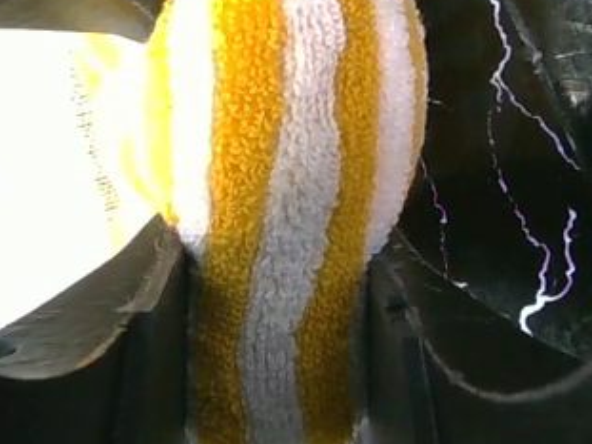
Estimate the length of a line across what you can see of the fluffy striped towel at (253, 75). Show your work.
Physical size ≈ 4.2 cm
Endpoints: (143, 95), (422, 46)
Size in the image = √((422 − 143)² + (95 − 46)²) = 283 px
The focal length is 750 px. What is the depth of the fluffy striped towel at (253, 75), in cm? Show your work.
Distance from the camera = focal length × physical size / size in the image = 750 × 4.2 / 283 = 11.1 cm
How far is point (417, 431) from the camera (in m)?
0.08
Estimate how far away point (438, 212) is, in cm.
15.1
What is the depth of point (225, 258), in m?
0.11
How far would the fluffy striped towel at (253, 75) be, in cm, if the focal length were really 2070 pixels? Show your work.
Distance from the camera = focal length × physical size / size in the image = 2070 × 4.2 / 283 = 30.7 cm
